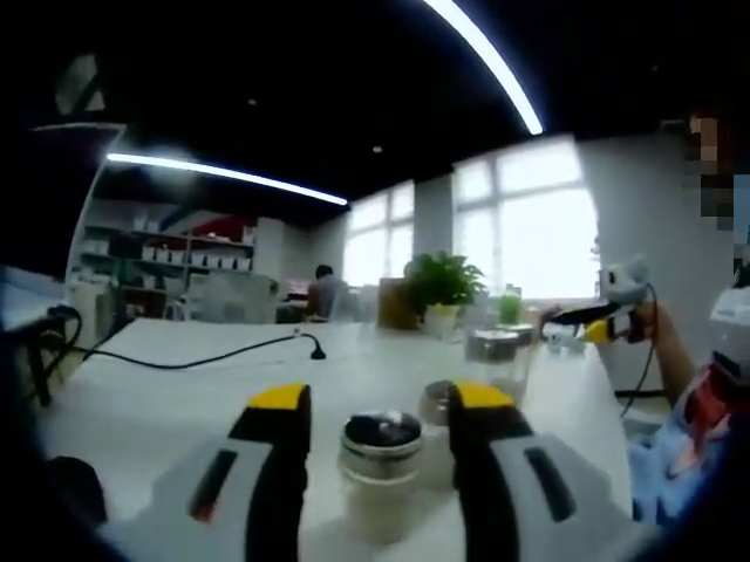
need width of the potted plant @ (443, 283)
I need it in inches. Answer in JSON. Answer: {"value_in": 12.5}
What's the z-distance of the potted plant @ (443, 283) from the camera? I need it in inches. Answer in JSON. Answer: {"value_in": 41.0}
